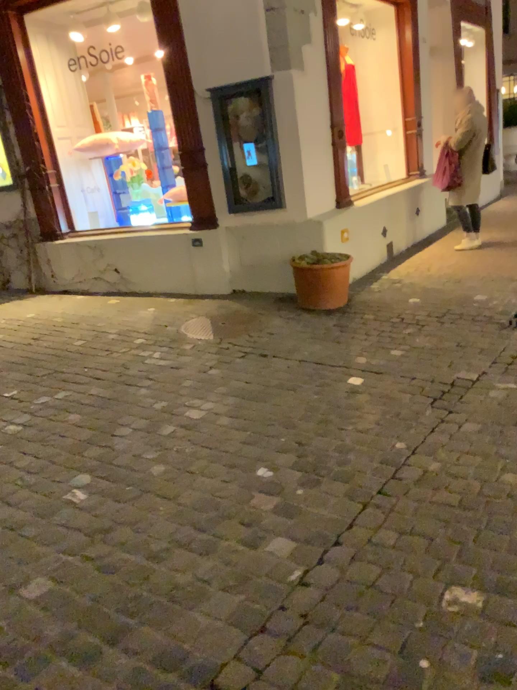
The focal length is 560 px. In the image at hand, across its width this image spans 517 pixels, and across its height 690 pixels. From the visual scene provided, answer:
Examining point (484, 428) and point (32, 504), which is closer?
point (32, 504)

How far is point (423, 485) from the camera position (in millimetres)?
2260

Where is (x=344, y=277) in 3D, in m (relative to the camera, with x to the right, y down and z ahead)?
(0.73, -0.50, 4.69)

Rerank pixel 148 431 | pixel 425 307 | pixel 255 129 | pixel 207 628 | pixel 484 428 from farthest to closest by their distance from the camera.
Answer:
pixel 255 129 > pixel 425 307 > pixel 148 431 > pixel 484 428 > pixel 207 628

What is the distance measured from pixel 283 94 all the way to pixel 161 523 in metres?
3.80

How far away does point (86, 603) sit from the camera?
182 cm

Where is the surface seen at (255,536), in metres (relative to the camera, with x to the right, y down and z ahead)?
(-0.01, 0.73, 2.06)

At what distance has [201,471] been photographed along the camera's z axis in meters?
2.52

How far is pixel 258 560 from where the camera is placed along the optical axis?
6.35ft

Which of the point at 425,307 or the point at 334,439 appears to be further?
the point at 425,307

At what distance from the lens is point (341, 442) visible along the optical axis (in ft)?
8.73

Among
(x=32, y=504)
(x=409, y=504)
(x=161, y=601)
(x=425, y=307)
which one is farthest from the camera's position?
(x=425, y=307)

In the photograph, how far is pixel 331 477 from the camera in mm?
2391

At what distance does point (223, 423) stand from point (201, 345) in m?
1.28

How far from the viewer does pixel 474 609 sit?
161 centimetres

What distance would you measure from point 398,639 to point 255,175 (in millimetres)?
4112

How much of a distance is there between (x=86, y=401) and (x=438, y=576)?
230cm

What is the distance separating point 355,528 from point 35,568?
1.16m

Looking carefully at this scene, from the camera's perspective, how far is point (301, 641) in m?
1.60

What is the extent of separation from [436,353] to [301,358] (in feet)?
2.80

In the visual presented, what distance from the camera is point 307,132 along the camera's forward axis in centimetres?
486

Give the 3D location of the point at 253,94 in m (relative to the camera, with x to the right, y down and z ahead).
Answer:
(-0.04, -2.06, 4.77)

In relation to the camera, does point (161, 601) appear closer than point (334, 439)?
Yes
